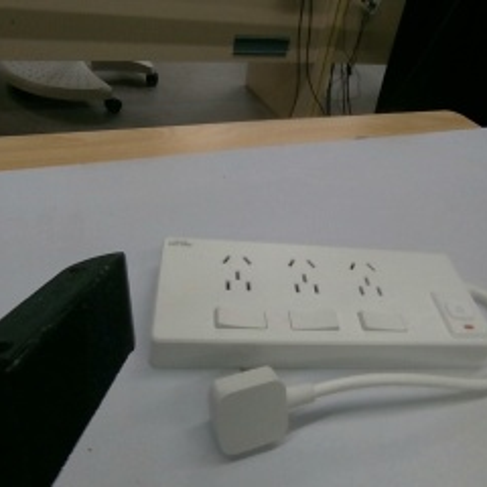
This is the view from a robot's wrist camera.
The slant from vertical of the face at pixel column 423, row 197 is 90 deg.
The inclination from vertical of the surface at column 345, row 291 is 89 deg.
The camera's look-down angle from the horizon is 39 deg.
